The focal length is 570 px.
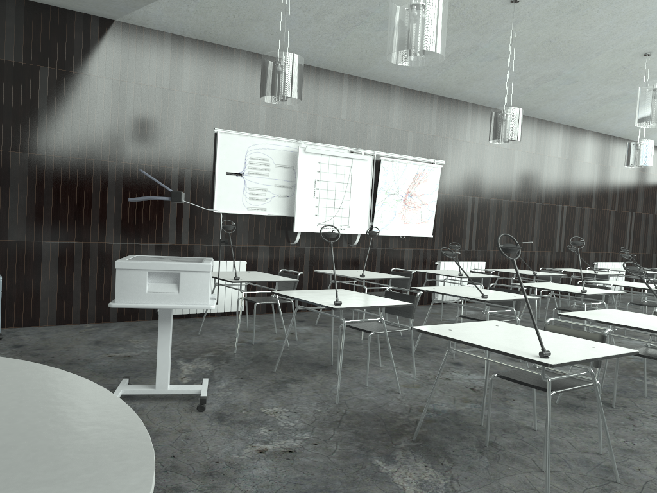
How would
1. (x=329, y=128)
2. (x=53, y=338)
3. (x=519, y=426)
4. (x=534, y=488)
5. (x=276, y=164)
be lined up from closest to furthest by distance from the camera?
1. (x=534, y=488)
2. (x=519, y=426)
3. (x=53, y=338)
4. (x=276, y=164)
5. (x=329, y=128)

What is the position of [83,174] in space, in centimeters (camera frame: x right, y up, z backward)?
(-257, 76, -598)

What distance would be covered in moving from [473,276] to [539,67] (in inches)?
141

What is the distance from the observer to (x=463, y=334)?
3.01 meters

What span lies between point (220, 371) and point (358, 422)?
1.44m

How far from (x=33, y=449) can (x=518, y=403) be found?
3.57 meters

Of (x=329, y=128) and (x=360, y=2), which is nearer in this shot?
(x=360, y=2)

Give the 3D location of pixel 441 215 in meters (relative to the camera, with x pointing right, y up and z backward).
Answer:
(1.78, 0.49, -8.94)

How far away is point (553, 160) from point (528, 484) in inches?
345

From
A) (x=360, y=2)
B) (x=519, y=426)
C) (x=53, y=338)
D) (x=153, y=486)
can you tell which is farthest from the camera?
(x=360, y=2)

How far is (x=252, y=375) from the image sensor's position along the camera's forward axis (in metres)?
4.42

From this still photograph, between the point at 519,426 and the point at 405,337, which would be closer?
the point at 519,426

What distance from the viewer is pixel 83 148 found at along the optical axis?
5969 mm

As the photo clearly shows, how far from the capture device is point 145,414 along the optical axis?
3.45m

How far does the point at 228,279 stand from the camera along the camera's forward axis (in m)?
5.16

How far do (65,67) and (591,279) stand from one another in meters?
7.60

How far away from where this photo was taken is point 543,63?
814cm

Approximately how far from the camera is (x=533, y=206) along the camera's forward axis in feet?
33.5

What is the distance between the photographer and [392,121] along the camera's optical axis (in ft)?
27.2

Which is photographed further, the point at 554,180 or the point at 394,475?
the point at 554,180

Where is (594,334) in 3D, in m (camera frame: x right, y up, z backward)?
(1.48, -0.49, -3.16)

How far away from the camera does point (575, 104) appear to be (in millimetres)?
9714

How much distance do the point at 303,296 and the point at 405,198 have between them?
4.44 metres
